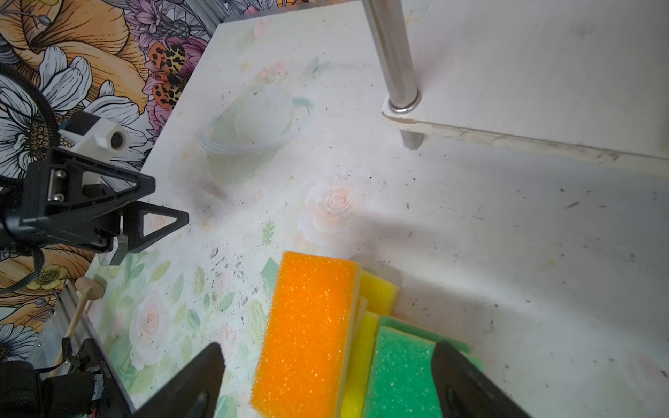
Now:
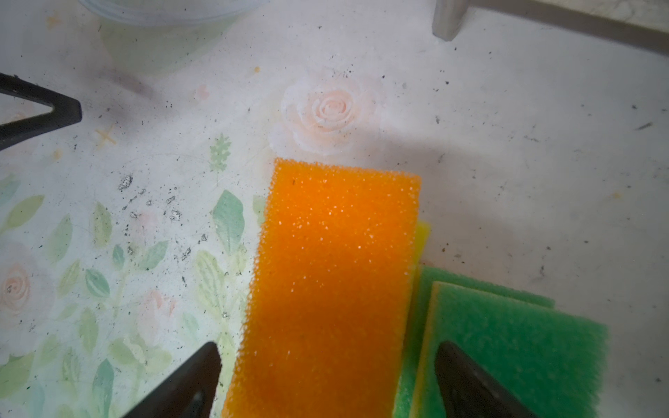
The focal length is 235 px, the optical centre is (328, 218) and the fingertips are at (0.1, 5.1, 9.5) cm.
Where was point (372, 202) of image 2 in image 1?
[329, 276]
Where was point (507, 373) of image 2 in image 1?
[418, 391]
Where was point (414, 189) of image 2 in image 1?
[351, 269]
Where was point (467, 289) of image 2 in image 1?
[398, 332]
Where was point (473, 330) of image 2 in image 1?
[395, 360]
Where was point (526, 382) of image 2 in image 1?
[430, 399]
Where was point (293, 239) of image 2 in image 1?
[288, 296]
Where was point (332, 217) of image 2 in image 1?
[308, 284]
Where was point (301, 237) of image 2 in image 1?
[292, 294]
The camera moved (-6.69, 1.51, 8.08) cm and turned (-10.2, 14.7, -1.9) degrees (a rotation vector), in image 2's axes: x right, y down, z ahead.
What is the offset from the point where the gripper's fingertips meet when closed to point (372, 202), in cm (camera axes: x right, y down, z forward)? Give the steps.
Match in image 1: (329, 276)
Lens distortion: small
Corrected for the turn = (329, 276) rotated by (10.2, -14.7, 1.9) degrees = (267, 233)
Shift in x = 267 - 372 = -105 px
Pixels from centre = 267 - 328 = -61 px
Depth = (focal length · move right - pixels from centre · move ahead) / shift = (235 · (-6.69) - (-61) · 8.08) / (-105) = (-1572.15 - (-492.88)) / (-105) = -1079.27 / (-105) = 10.3 cm
Right of the camera = (x - centre x) · depth / focal length = (372 - 328) · 10.3 / 235 = 1.9 cm
Down from the camera = (y - centre y) · depth / focal length = (202 - 218) · 10.3 / 235 = -0.7 cm
From the fingertips = (right, down, depth) - fingertips = (1.9, -0.7, 10.3) - (0.1, 5.1, 9.5) = (1.8, -5.8, 0.8) cm
If I closed now, would that point be between the fingertips? no
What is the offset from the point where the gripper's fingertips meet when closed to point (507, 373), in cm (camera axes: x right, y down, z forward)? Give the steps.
Match in image 1: (418, 391)
Lens distortion: small
Corrected for the turn = (418, 391) rotated by (10.2, -14.7, 1.9) degrees = (344, 328)
Shift in x = 344 - 507 = -163 px
Pixels from centre = 344 - 328 = 16 px
Depth = (focal length · move right - pixels from centre · move ahead) / shift = (235 · (-6.69) - 16 · 8.08) / (-163) = (-1572.15 - 129.28) / (-163) = -1701.43 / (-163) = 10.4 cm
Right of the camera ≈ 8.0 cm
Down from the camera ≈ 6.4 cm
From the fingertips = (right, down, depth) - fingertips = (8.0, 6.4, 10.4) - (0.1, 5.1, 9.5) = (7.9, 1.3, 0.9) cm
If I closed now, would that point be between the fingertips? no
